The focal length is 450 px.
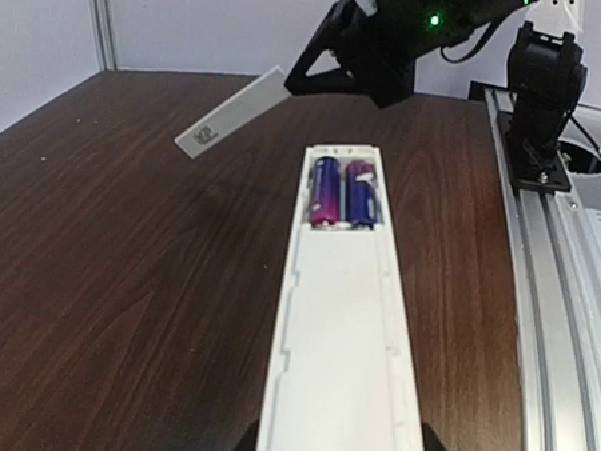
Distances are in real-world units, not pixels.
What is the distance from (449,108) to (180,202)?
1.320ft

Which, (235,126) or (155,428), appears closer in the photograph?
(155,428)

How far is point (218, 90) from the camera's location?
26.38 inches

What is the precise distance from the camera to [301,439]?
7.2cm

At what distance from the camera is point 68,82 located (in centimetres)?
76.0

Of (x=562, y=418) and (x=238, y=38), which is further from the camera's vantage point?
(x=238, y=38)

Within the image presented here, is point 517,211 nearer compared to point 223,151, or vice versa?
point 517,211

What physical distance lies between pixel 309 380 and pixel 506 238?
34.3 cm

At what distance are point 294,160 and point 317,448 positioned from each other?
42.8cm

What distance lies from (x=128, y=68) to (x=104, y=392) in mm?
774

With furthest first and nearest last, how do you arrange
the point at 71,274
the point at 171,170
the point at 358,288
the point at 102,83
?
the point at 102,83, the point at 171,170, the point at 71,274, the point at 358,288

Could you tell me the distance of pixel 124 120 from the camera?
1.928ft

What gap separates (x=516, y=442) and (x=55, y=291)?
13.70 inches

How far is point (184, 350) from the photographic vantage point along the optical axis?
0.287 meters

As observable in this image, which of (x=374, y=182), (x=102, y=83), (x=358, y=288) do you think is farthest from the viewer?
(x=102, y=83)

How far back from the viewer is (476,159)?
485 mm

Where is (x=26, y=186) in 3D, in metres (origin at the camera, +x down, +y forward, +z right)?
(-0.043, 0.459, -0.321)

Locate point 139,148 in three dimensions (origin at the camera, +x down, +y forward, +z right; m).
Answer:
(-0.091, 0.516, -0.195)

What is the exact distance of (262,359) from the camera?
281 millimetres

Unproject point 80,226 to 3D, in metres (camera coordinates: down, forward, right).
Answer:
(0.002, 0.397, -0.211)

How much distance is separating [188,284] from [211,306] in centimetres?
3.0

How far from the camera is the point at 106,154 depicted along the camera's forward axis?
51.0 cm

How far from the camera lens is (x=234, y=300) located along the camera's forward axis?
323 millimetres
